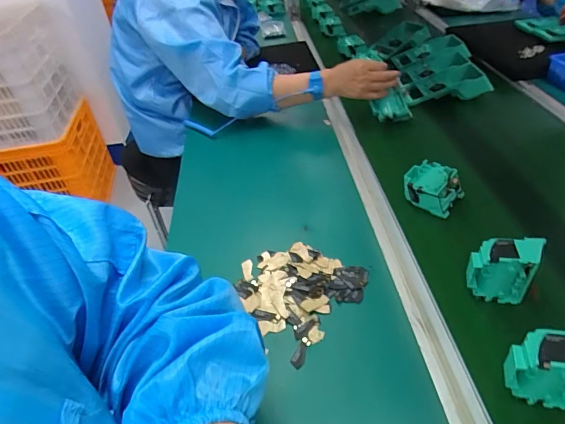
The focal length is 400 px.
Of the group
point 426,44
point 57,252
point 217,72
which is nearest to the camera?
point 57,252

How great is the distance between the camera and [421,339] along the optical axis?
434mm

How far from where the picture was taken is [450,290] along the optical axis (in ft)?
1.638

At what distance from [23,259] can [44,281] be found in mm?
18

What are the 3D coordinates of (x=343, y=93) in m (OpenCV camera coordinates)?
(0.123, -0.237, 0.792)

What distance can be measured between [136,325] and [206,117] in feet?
1.985

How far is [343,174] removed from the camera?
27.07 inches

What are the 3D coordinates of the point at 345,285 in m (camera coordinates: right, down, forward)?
(0.080, 0.092, 0.500)

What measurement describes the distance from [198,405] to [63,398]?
0.079 metres

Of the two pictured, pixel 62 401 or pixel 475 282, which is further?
pixel 475 282

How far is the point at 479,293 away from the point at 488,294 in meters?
0.011

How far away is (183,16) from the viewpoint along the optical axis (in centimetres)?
78.8

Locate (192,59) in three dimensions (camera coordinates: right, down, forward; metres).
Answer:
(-0.176, -0.303, 0.811)

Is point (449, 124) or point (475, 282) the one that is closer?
point (475, 282)

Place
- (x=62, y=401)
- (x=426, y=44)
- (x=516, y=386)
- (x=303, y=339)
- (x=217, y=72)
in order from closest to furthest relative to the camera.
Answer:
(x=62, y=401) < (x=516, y=386) < (x=303, y=339) < (x=217, y=72) < (x=426, y=44)

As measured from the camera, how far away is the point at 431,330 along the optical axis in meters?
0.445

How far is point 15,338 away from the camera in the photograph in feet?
0.766

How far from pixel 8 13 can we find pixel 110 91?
442 mm

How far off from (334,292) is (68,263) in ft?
1.005

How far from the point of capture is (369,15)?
1469mm

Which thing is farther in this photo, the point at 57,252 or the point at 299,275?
the point at 299,275

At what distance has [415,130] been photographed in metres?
0.775

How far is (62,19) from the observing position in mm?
1662
